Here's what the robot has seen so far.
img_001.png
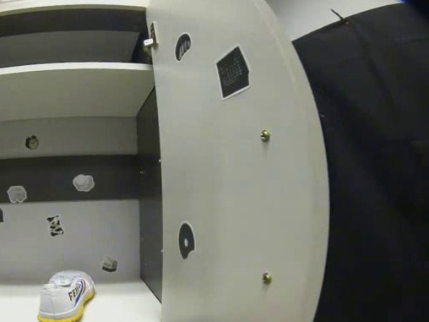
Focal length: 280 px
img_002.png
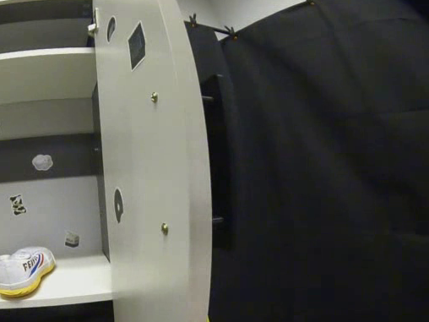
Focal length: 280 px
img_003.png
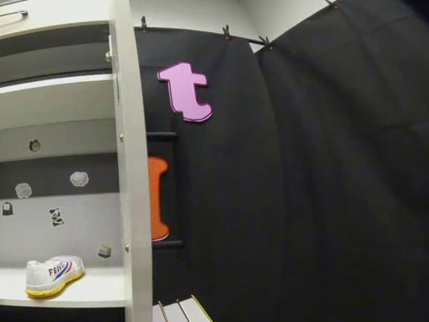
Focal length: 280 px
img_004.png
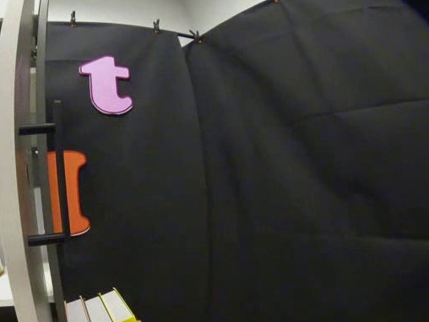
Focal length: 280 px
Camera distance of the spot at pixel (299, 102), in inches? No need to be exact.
36 in
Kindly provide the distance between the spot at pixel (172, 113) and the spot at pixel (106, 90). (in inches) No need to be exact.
11 in
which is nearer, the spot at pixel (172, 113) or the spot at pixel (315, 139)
the spot at pixel (315, 139)
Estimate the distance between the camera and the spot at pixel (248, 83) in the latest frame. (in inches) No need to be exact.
42 in
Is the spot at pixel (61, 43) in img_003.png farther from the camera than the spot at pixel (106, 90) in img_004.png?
no
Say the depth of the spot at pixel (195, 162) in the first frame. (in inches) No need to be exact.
11 in
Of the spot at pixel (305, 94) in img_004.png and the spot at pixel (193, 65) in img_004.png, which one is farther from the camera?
the spot at pixel (193, 65) in img_004.png
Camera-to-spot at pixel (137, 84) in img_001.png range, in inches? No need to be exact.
20 in
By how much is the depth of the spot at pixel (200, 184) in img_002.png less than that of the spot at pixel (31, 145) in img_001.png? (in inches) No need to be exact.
16 in
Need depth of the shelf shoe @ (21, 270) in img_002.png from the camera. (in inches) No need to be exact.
11 in
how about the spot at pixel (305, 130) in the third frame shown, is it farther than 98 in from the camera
no
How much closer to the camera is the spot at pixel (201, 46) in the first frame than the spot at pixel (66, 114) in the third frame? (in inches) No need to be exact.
15 in
